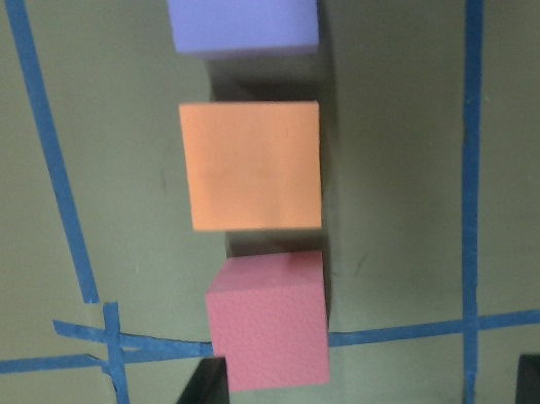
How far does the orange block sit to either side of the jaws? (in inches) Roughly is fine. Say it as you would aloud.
Two inches to the left
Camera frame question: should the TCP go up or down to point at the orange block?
Up
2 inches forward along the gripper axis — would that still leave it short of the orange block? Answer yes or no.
Yes
